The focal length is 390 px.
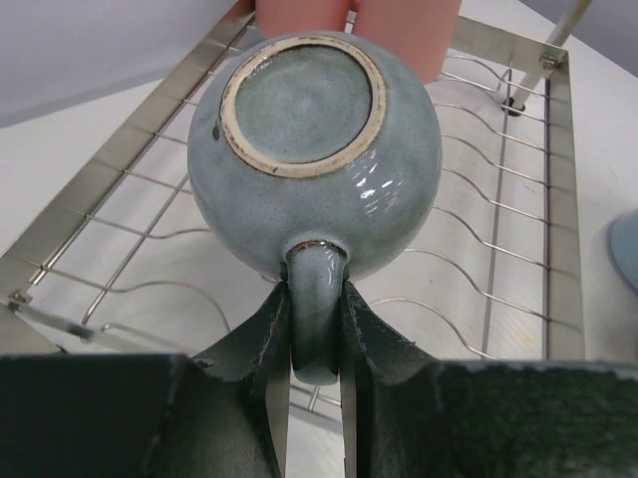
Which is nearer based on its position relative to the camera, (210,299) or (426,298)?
(210,299)

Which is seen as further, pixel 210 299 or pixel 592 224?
pixel 592 224

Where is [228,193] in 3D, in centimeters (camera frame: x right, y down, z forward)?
(-2.8, -1.5, 12.2)

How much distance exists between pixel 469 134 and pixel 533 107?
0.101 metres

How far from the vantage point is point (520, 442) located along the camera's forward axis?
0.030m

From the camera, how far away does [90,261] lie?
26.0 cm

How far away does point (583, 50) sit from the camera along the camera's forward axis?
50.5 centimetres

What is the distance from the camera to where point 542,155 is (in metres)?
0.382

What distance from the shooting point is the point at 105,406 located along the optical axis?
0.032 meters

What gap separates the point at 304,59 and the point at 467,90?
0.353 m

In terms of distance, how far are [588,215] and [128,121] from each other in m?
0.382

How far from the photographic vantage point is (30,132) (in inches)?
12.23

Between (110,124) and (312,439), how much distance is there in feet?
0.963

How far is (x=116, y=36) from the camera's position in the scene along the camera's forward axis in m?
0.342

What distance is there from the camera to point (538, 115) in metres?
0.414

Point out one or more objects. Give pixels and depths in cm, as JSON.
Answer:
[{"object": "dish rack", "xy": [560, 198], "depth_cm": 27.0}, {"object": "grey-blue mug", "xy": [314, 159], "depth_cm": 11.7}]

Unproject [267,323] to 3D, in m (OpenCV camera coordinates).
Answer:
(-0.013, 0.021, 0.101)

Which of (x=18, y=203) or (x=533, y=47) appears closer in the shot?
(x=18, y=203)
